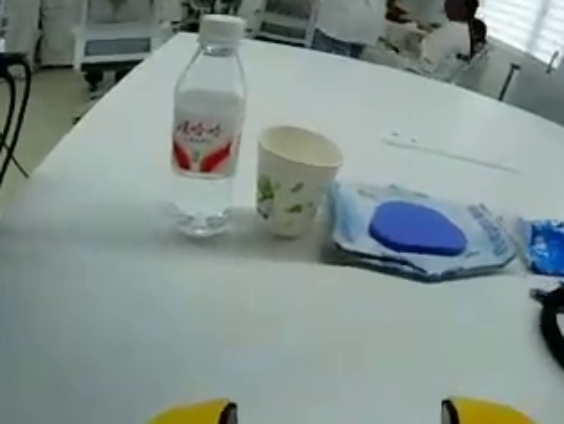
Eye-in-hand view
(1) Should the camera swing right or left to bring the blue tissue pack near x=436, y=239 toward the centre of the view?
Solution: Right
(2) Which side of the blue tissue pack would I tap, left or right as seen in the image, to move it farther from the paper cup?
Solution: Left
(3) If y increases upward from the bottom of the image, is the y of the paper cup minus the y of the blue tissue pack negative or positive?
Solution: Positive
